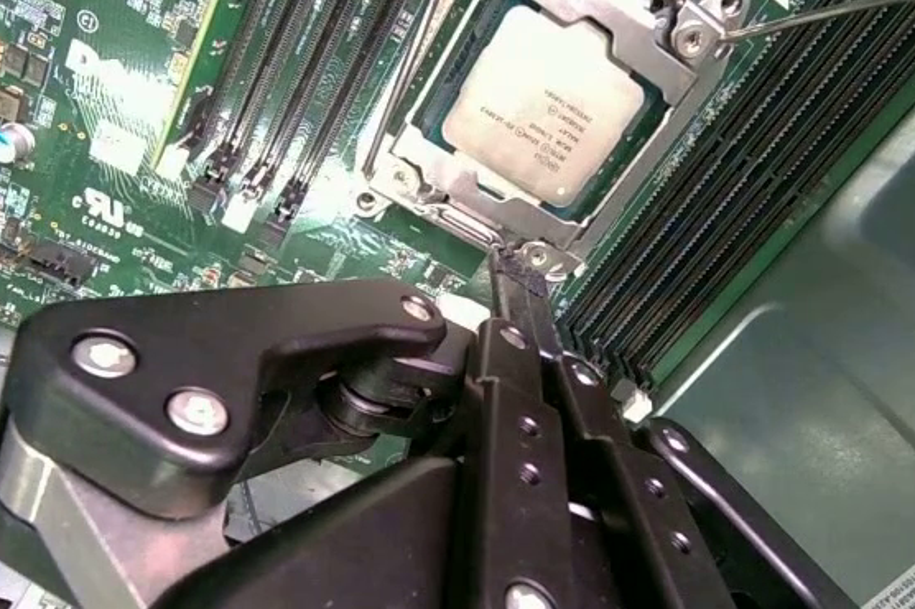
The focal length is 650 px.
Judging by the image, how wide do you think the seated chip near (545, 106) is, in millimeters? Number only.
43

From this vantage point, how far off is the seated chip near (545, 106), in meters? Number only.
0.169

